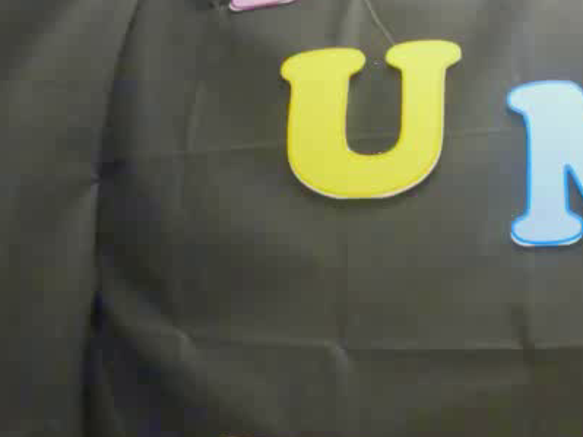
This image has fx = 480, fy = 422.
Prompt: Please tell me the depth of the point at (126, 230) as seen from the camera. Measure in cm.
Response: It's 107.1 centimeters away.

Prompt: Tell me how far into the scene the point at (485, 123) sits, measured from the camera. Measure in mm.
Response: Somewhere near 770 millimeters.

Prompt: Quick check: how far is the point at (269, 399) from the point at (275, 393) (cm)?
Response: Around 2.1 centimeters, point to point.

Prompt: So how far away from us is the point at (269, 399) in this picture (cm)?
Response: Its depth is about 88.0 centimeters.

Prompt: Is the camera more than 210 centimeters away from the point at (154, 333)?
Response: no

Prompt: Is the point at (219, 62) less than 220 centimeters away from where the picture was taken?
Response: yes

